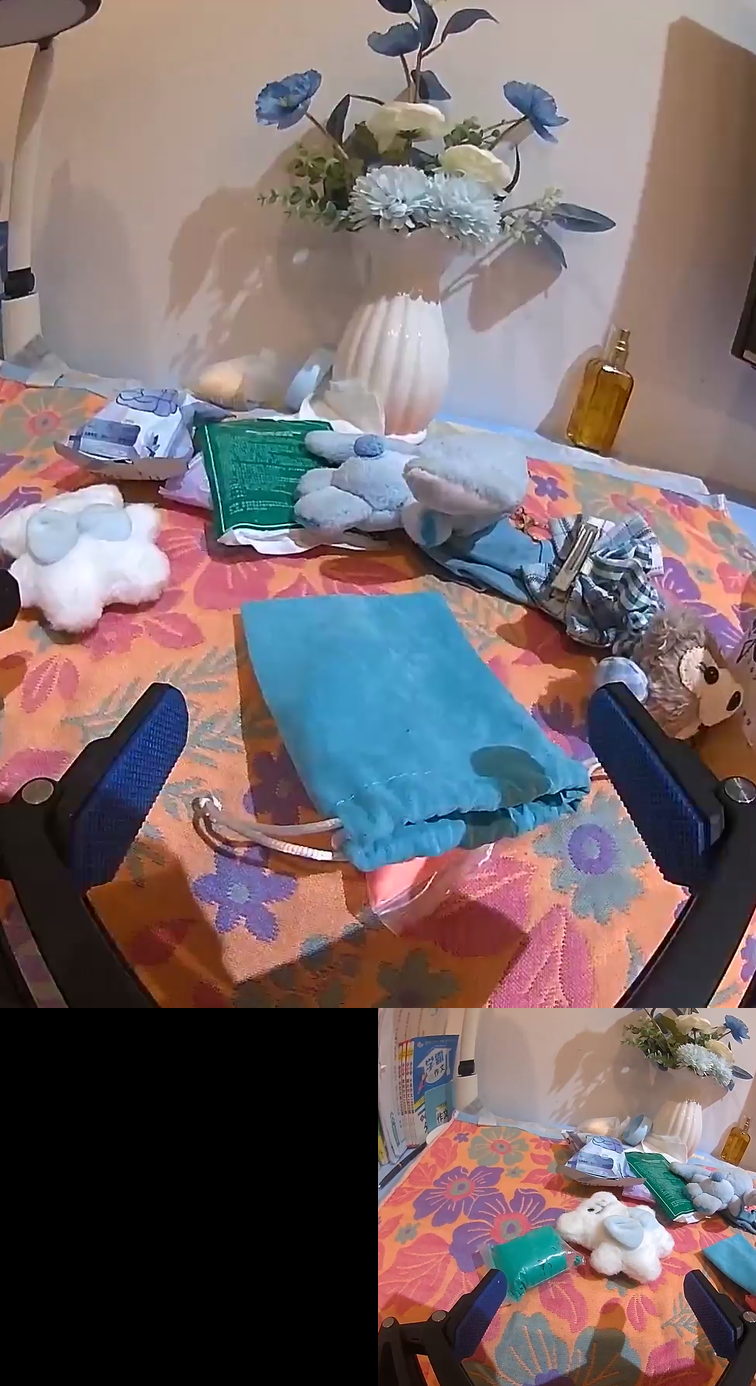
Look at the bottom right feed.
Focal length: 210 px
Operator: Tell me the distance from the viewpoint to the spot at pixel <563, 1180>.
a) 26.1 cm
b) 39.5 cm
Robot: a
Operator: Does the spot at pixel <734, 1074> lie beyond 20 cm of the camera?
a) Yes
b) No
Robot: a
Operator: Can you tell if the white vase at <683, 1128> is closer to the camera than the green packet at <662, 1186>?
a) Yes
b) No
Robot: b
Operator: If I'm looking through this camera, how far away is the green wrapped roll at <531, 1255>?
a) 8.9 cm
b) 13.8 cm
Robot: b
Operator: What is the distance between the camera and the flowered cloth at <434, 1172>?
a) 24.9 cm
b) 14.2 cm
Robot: a
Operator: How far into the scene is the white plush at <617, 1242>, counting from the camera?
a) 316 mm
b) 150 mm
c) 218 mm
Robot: b
